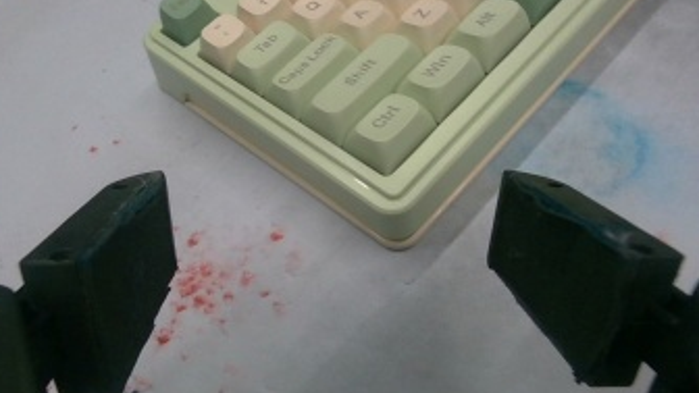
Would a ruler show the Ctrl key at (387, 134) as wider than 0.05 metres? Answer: Nope
